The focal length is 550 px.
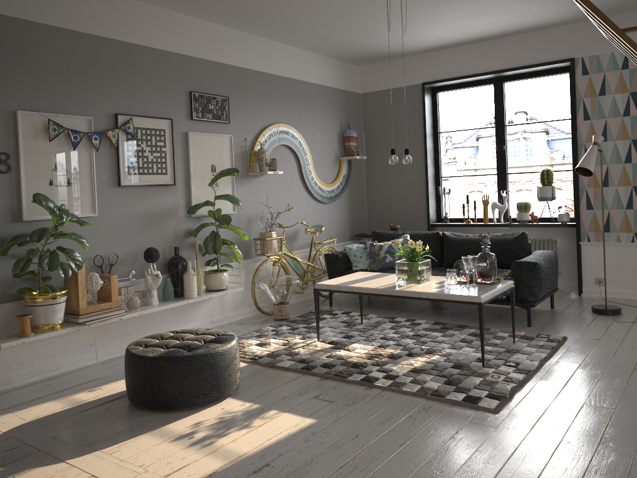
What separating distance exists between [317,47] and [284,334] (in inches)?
137

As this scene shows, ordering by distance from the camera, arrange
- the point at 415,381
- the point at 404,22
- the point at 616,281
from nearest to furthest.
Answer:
the point at 415,381, the point at 404,22, the point at 616,281

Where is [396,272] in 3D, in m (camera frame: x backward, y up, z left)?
(-4.53, -0.27, -0.64)

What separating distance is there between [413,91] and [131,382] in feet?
17.2

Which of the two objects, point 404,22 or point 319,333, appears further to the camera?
point 404,22

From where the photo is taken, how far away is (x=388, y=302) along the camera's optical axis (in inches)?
249

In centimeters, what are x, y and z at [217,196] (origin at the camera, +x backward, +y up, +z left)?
(-522, 41, 95)

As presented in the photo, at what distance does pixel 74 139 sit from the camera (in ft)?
13.9

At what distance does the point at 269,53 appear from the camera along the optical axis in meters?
6.08

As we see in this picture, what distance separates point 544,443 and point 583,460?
0.21 metres

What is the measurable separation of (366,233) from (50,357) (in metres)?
4.47

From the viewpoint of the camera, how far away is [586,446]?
274 centimetres

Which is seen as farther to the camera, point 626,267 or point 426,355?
point 626,267

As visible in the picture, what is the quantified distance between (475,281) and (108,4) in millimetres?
3753

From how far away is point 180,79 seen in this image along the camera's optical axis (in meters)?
5.09

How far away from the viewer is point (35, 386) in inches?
156

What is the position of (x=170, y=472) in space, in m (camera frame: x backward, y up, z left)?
(-2.67, -1.09, 0.69)

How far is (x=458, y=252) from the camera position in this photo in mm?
5805

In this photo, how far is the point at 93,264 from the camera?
445cm

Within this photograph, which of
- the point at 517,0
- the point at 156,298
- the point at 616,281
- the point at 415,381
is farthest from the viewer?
the point at 616,281

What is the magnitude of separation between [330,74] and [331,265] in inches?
101

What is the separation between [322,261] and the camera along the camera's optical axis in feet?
22.8

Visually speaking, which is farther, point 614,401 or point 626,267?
point 626,267
